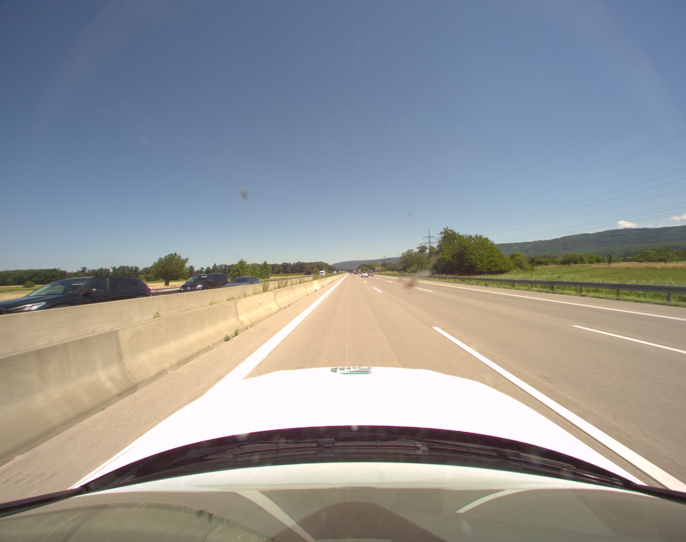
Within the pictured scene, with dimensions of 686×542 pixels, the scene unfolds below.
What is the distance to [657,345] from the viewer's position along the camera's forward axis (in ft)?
16.1

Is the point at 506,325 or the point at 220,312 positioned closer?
the point at 220,312

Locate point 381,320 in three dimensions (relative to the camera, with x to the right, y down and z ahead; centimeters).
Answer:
(102, 154, 787)

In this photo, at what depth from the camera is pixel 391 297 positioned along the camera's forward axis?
48.9 feet

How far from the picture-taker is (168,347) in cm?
426

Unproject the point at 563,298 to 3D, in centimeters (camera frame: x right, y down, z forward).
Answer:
(1090, 145, 1296)

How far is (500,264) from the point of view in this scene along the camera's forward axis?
54.4 meters

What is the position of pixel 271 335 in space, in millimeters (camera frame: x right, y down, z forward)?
(-1879, 1587, 6285)

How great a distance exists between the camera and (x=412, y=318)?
823 cm

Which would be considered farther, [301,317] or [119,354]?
[301,317]

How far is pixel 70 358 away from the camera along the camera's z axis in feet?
9.29

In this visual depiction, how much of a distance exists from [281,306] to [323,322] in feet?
11.3

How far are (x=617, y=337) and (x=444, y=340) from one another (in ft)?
12.3

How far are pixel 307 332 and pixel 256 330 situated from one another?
139cm

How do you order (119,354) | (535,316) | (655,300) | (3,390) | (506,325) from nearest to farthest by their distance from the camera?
(3,390) < (119,354) < (506,325) < (535,316) < (655,300)

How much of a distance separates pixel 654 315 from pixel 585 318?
2.61 meters

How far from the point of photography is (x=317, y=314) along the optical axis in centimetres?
934

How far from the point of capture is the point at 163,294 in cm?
744

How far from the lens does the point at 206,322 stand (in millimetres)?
5451

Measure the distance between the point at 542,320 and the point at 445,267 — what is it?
51660 mm

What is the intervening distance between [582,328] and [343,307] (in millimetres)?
7558

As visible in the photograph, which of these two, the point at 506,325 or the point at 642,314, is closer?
the point at 506,325

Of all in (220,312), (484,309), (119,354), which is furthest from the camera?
(484,309)
